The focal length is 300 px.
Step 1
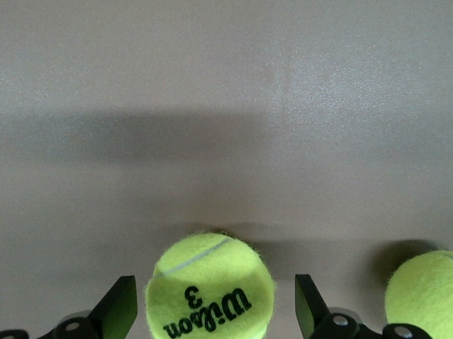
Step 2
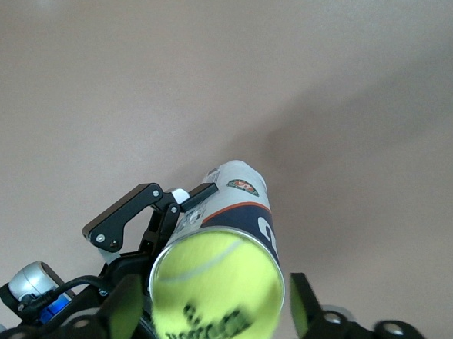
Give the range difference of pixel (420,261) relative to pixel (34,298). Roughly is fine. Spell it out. nineteen centimetres
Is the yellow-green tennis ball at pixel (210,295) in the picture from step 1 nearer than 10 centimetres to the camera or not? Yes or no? no
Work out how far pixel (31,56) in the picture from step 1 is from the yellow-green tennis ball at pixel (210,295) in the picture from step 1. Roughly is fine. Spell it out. seventeen centimetres
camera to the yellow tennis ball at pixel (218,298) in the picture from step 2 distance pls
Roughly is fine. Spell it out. fourteen centimetres
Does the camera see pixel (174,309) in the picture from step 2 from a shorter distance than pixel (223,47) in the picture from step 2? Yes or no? yes
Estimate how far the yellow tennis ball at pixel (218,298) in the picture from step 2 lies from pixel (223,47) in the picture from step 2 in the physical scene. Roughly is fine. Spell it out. thirty-three centimetres
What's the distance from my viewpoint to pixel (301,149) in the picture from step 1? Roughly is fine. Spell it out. eighteen centimetres
